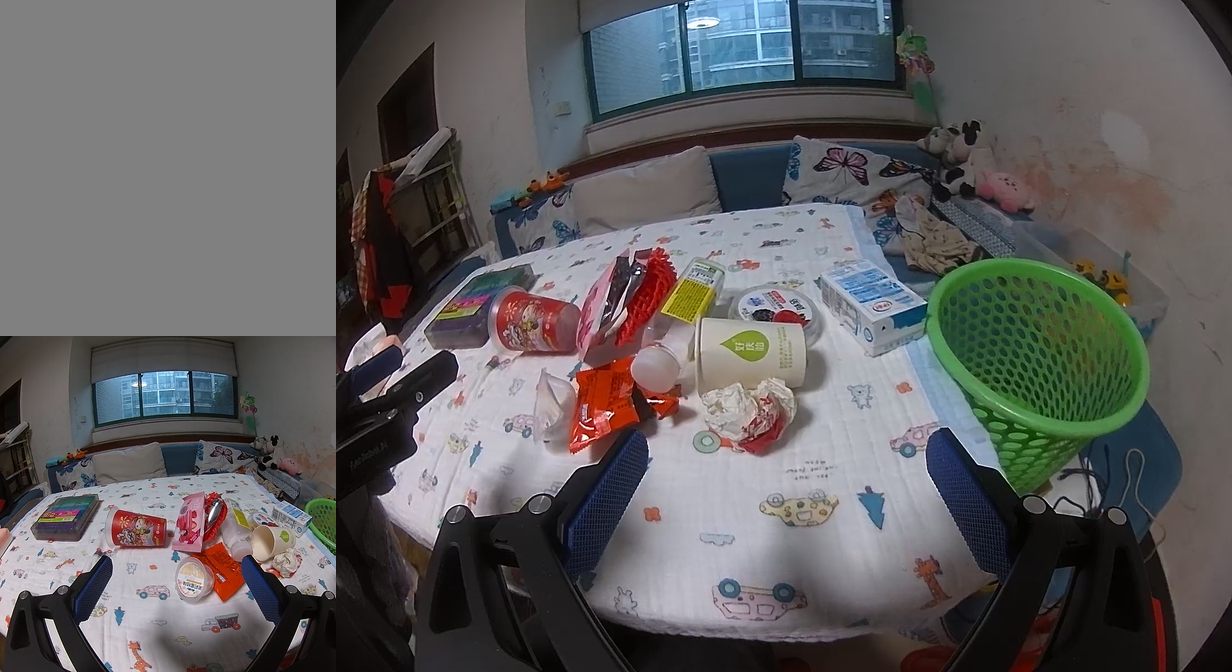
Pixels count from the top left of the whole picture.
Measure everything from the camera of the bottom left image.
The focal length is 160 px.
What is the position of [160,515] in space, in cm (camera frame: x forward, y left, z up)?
(43.7, 1.9, -3.0)

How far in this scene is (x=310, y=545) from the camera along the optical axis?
26.3 centimetres

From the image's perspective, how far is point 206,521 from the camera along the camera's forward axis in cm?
30.0

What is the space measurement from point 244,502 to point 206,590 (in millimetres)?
354

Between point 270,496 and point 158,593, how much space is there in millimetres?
496

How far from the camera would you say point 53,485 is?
4.336ft

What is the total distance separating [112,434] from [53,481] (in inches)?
38.25

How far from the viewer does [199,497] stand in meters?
0.317

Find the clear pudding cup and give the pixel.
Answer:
(194, 580)

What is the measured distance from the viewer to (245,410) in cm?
130.0

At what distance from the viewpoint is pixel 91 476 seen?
49.19 inches

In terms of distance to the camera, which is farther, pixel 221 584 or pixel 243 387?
pixel 243 387

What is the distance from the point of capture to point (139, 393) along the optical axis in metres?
1.774

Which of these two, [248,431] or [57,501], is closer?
[57,501]

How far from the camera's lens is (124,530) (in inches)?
11.66

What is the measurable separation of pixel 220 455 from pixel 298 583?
122.6 cm

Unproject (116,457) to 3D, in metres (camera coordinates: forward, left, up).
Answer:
(1.214, 0.414, 0.386)

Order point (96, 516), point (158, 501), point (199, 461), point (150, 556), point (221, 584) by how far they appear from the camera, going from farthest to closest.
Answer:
point (199, 461) > point (158, 501) > point (96, 516) > point (150, 556) > point (221, 584)
